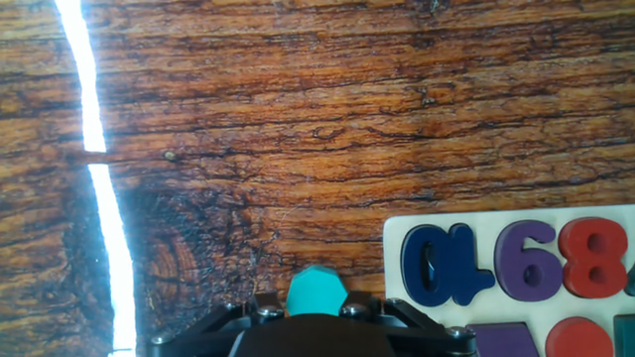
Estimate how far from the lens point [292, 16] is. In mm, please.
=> 277 mm.
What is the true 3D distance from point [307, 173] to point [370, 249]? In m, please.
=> 0.061 m.
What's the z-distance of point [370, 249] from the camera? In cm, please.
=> 27.5 cm.
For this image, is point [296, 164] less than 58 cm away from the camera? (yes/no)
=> Yes.
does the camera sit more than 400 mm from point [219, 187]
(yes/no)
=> No.
